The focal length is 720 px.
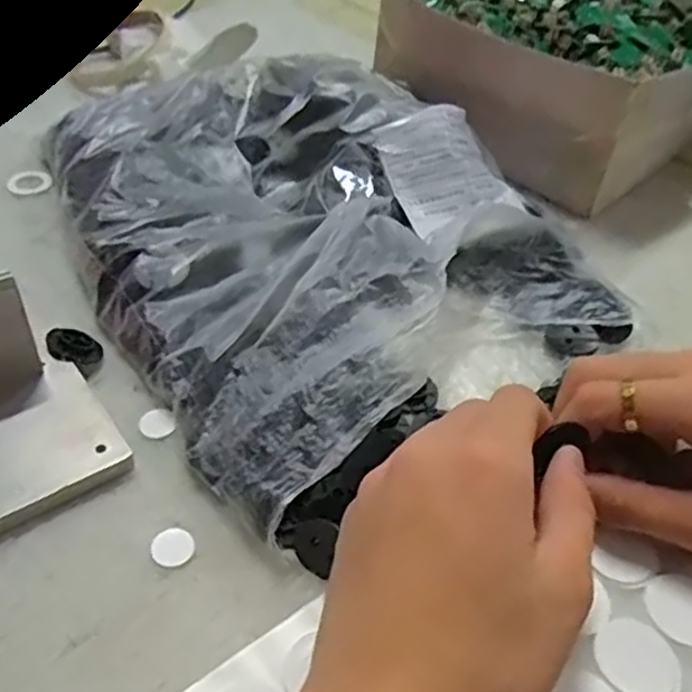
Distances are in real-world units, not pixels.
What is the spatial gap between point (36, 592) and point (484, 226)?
272 millimetres

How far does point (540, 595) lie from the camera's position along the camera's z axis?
0.194 meters

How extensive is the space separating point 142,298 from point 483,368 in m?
0.171

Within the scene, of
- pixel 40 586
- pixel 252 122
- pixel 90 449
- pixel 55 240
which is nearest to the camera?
pixel 40 586

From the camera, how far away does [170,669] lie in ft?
0.815

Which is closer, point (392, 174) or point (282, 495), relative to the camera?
point (282, 495)

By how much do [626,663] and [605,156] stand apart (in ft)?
1.056

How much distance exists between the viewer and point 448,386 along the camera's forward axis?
349mm

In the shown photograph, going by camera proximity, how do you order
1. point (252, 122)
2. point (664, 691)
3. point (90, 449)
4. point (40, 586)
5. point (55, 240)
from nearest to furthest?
1. point (664, 691)
2. point (40, 586)
3. point (90, 449)
4. point (55, 240)
5. point (252, 122)

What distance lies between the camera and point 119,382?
0.341 m

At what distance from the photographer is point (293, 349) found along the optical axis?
1.056 ft

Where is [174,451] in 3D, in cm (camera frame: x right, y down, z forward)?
(-7.5, 4.6, 31.2)

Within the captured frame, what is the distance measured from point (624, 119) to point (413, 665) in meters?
0.364

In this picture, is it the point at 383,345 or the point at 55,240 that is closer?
the point at 383,345

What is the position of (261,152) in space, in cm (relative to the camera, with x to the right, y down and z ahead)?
(-5.3, -12.2, 45.3)

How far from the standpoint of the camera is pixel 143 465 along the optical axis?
305 mm

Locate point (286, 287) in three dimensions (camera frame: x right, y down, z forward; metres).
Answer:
(-0.030, -0.029, 0.355)

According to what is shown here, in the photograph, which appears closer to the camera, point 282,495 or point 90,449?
point 282,495

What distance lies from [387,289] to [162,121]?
0.642 ft

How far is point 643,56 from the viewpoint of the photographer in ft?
1.533

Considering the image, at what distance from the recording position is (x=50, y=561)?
271mm

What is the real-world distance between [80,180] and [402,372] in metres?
0.229

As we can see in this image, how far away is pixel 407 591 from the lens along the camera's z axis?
0.642 ft
